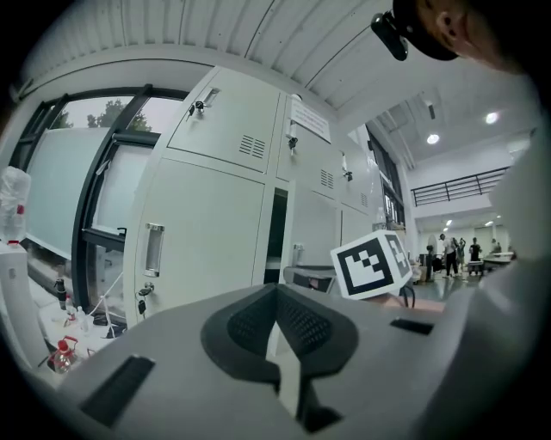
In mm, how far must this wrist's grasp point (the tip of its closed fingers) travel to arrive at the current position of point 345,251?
84

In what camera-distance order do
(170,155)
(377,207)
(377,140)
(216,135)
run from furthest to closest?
(377,140) > (377,207) > (216,135) > (170,155)

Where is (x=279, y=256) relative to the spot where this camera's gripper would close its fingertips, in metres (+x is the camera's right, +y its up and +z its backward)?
(0.006, -0.045, -0.228)

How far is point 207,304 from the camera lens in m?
0.069

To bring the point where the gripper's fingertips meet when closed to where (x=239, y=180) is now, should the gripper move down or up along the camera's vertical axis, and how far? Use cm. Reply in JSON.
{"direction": "up", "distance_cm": 15.1}

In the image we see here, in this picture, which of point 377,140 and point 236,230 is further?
point 377,140

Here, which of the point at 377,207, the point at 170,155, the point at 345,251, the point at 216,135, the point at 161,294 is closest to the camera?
the point at 345,251

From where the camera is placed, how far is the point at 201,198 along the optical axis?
0.263 m

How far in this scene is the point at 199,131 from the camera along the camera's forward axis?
27.0 cm

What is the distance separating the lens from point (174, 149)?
0.240 m

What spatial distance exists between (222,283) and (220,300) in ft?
0.722

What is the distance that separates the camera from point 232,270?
0.903 feet

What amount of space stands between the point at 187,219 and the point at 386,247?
12.94 inches

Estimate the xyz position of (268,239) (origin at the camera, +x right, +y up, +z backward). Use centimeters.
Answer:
(-1.5, -4.9, -32.3)

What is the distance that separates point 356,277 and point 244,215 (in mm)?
253

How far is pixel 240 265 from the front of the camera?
0.285 meters

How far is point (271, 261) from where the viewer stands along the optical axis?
0.325 meters

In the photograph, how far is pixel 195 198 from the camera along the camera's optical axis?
0.257 m

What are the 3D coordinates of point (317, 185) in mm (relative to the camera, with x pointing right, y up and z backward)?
(148, 118, -427)

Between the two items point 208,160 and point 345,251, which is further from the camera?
point 208,160

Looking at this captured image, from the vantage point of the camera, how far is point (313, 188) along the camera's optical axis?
0.417m

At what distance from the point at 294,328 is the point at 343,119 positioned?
6.145ft

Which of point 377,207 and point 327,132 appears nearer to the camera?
point 327,132

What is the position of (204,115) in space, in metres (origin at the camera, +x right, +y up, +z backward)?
(-0.192, 0.288, -0.277)

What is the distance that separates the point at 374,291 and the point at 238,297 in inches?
5.07

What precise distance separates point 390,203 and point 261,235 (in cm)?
431.3

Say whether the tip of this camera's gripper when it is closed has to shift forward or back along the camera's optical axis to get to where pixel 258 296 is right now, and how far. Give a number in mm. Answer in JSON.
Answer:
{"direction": "back", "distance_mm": 24}
